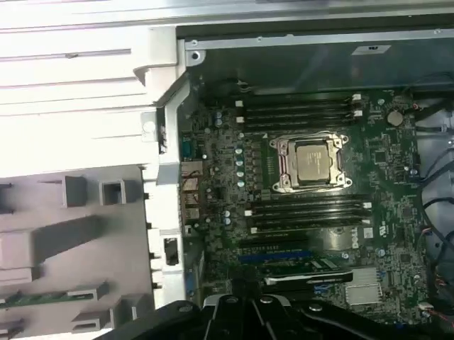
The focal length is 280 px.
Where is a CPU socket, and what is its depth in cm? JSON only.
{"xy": [309, 157], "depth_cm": 35.4}
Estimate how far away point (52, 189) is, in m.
0.363
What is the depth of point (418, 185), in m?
0.362
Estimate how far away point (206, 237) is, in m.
0.355
